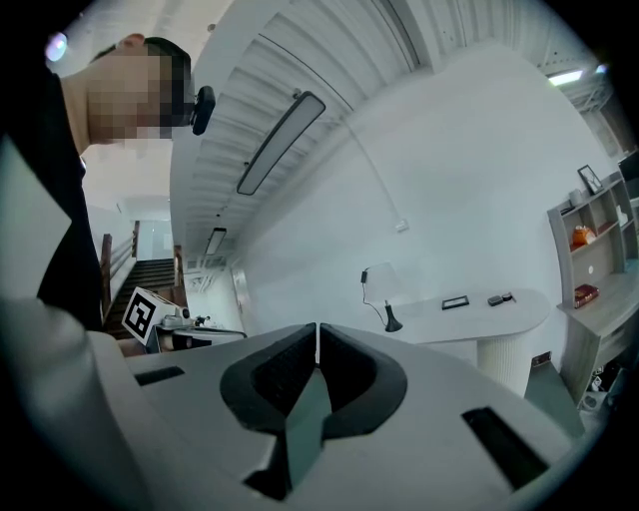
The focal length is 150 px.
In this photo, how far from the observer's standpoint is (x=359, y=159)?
48.15 inches

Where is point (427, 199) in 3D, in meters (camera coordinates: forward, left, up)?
(0.910, -0.770, 0.377)

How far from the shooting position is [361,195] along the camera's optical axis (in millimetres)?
1239

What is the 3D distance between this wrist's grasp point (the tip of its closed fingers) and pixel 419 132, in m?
1.49

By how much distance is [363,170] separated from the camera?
121.0cm

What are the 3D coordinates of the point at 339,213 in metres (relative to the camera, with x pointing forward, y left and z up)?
(1.391, -0.190, 0.367)

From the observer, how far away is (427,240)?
92.9cm

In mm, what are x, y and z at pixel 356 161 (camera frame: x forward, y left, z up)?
(1244, -341, 834)

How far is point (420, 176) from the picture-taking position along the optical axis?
922mm

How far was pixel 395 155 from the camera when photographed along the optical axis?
3.346 feet

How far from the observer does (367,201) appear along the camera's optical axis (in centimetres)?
120.8

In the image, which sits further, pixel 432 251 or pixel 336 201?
pixel 336 201

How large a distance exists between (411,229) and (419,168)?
0.47 m

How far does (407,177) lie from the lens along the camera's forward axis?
3.230ft

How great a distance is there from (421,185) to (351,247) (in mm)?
753

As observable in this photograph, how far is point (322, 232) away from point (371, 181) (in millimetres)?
674

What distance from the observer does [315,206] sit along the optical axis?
1587 mm

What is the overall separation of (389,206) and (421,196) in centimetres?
25.1

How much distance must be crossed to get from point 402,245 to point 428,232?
21.0cm

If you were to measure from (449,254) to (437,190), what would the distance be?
45.2 centimetres

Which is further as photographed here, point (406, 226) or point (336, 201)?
point (336, 201)

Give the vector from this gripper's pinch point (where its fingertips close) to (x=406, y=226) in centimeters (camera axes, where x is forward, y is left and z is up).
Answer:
(91.4, -65.2, 24.5)
